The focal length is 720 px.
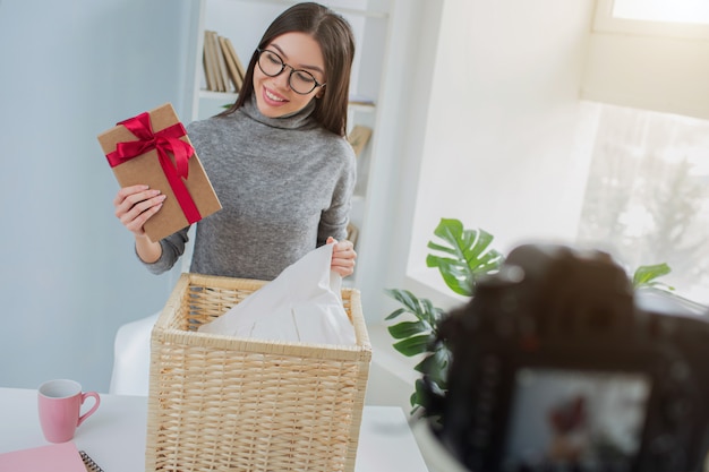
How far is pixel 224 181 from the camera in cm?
138

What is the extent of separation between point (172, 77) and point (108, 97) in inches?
10.6

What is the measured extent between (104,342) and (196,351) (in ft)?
4.95

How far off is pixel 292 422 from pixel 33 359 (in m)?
1.42

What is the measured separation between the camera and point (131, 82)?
7.08ft

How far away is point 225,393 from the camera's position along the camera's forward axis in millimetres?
952

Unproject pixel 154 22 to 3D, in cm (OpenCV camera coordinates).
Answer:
(-61, -66, 219)

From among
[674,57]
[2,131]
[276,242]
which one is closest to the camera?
[276,242]

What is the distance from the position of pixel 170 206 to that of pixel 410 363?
160 cm

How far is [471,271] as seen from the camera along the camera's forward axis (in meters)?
1.87

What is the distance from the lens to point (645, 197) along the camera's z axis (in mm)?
2562

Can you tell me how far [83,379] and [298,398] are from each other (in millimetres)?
1525

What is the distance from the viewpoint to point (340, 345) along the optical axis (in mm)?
938

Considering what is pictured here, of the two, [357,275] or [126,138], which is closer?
[126,138]

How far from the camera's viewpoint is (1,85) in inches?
72.3

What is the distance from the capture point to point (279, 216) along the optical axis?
1.40 metres

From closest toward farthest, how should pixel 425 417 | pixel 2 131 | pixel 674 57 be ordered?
pixel 425 417
pixel 2 131
pixel 674 57

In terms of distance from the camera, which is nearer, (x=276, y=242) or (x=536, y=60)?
(x=276, y=242)

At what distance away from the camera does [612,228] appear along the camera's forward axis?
104 inches

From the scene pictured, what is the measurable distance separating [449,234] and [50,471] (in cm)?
121

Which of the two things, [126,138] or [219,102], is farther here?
[219,102]

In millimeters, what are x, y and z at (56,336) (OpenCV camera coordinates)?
(-896, 303, 2152)

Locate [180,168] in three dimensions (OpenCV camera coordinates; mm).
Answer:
(-255, -100, 1052)
